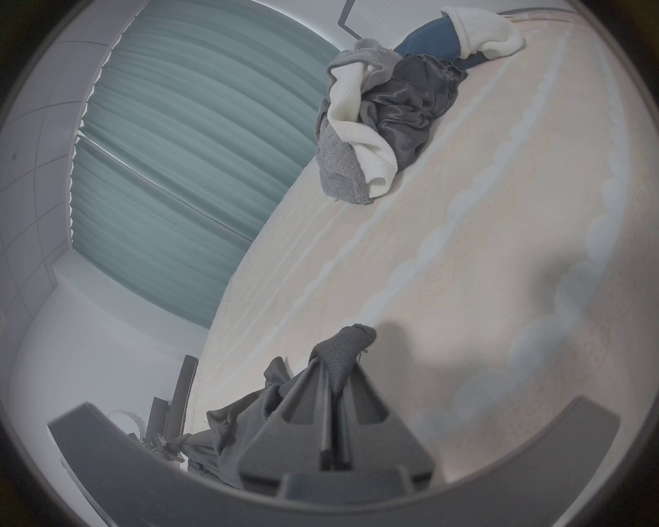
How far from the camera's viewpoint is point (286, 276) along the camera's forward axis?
285 mm

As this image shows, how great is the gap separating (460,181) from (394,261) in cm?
7.7

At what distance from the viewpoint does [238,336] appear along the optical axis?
0.37 metres

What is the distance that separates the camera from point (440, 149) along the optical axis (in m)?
0.13

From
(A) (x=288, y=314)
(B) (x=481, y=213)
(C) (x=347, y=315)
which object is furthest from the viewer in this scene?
(A) (x=288, y=314)

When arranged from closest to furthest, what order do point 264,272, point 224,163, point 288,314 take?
point 288,314, point 264,272, point 224,163

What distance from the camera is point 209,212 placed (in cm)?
129.9

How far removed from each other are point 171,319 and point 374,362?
2.67 meters

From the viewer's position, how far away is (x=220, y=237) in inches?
56.92

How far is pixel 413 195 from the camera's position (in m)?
0.14

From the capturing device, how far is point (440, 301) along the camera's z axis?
83 mm

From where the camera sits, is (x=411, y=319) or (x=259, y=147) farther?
(x=259, y=147)

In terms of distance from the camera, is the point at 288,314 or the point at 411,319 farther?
the point at 288,314

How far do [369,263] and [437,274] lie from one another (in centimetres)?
5.9

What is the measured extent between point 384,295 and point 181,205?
177.3 centimetres

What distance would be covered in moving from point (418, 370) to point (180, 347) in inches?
103.10

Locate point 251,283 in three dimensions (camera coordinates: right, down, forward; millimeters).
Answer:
(-240, 61, 516)

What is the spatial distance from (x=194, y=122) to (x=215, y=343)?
150.7cm

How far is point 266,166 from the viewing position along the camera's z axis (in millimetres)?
1223

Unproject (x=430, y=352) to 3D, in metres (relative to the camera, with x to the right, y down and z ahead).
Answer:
(0.050, 0.043, 0.074)

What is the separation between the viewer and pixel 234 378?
0.27 m

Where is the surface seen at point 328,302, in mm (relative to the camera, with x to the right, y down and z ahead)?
(-1, 36, 160)

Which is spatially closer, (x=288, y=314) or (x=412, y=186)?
(x=412, y=186)
